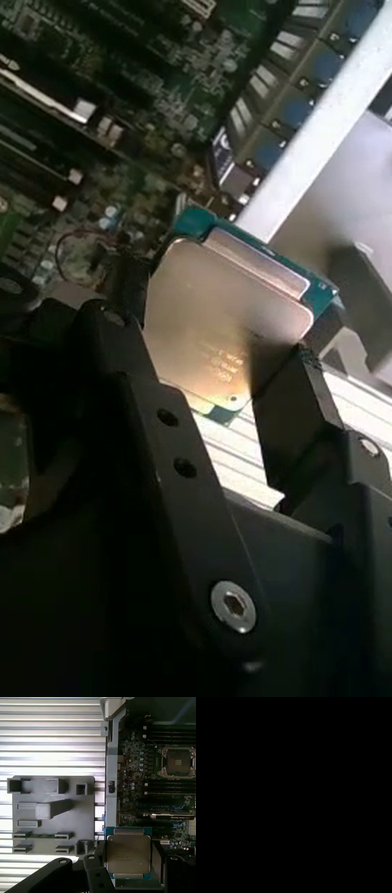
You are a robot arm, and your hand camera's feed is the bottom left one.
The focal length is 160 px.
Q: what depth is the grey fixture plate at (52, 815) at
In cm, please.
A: about 29.6 centimetres
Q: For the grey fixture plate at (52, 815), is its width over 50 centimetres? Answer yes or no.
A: no
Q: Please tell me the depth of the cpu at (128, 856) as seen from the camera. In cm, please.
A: about 15.8 centimetres
